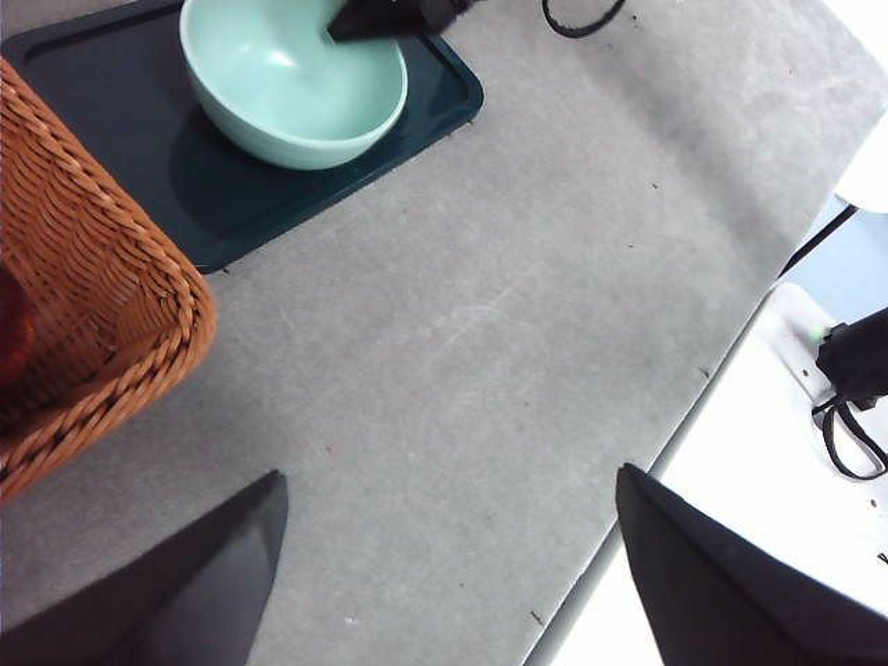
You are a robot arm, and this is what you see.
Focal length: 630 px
To push the basket located at (82, 278) off the farther of the photo's left and right edges, which side of it do I poke, right or left?
Answer: left
Would a small pan to the right move the bowl located at (292, 82) closer to the edge of the picture?
Answer: yes
Is it true that the part of the basket located at (82, 278) is anywhere but the right half of the image?
Answer: yes
